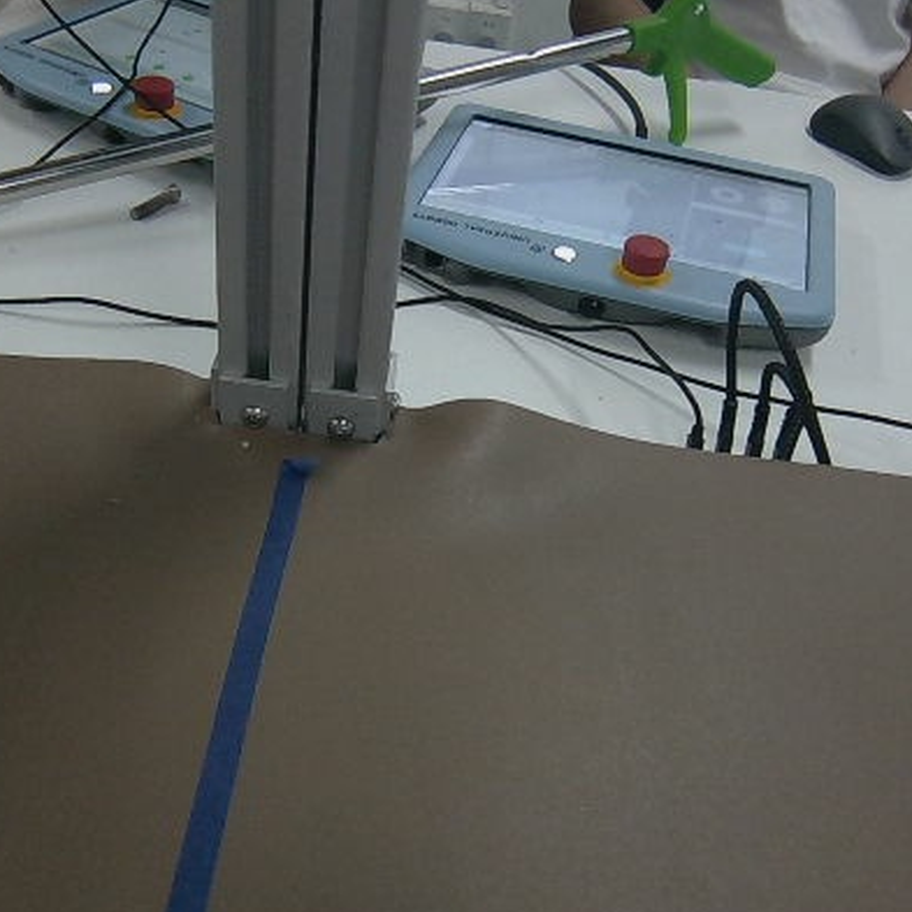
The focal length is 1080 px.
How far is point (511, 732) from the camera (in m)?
0.337
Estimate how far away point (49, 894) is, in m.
0.282
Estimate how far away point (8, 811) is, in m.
0.297
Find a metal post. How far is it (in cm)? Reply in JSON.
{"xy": [305, 196], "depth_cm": 34.9}
